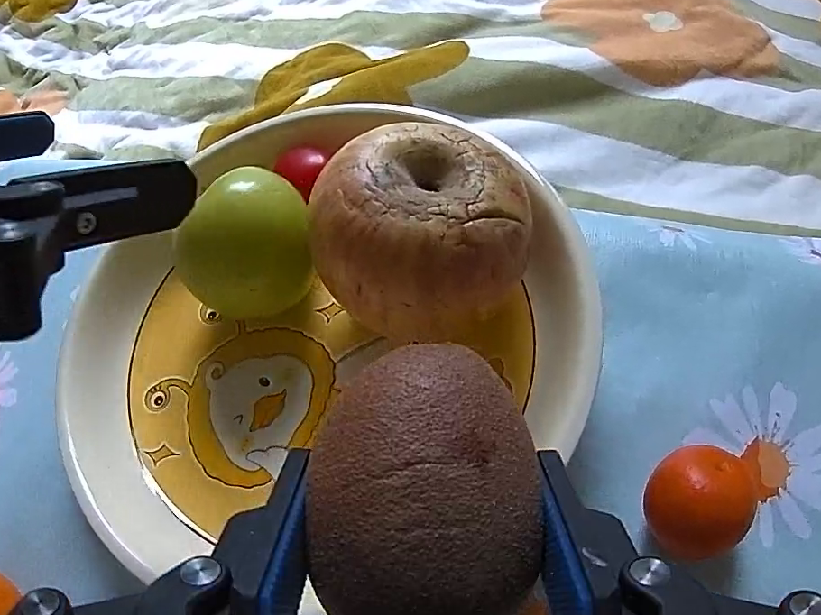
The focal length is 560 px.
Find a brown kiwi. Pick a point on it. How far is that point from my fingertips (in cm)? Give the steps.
Where the fingertips would meet: pixel (424, 480), depth: about 12.9 cm
Brown kiwi: pixel (425, 501), depth: about 9.1 cm
Forward = object depth - fingertip depth = 9.1 - 12.9 = -3.8 cm
Right of the fingertips: about 0.0 cm
Down from the fingertips: about -0.7 cm
Straight-line distance = sqrt(forward^2 + right^2 + down^2) = sqrt((-3.8)^2 + 0.0^2 + (-0.7)^2) = 3.9 cm
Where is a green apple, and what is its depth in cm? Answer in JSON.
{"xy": [244, 261], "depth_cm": 17.2}
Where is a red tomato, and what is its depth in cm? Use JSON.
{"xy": [299, 164], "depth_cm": 21.7}
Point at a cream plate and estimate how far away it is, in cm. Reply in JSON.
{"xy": [159, 376], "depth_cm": 20.8}
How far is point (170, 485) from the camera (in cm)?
18.5
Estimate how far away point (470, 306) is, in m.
0.16
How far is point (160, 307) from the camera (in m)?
0.22
